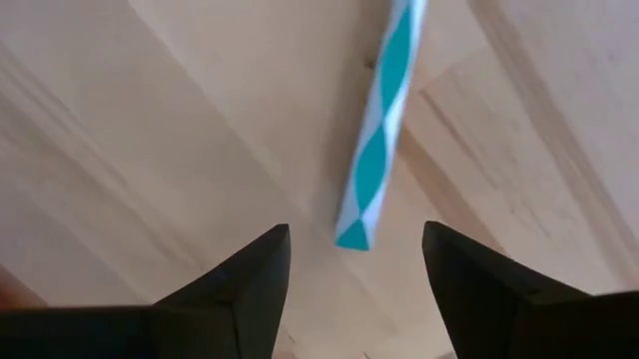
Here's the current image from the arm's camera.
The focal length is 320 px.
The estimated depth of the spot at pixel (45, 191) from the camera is 13.3 centimetres.
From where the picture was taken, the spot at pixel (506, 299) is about 6.3 centimetres away.
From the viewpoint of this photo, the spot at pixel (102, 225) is 13.7 centimetres away.
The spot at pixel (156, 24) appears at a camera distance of 10.7 centimetres.
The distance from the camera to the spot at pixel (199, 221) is 13.4 centimetres.
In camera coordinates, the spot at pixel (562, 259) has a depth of 12.8 centimetres.
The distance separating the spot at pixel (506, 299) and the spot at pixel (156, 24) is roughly 12.6 centimetres.
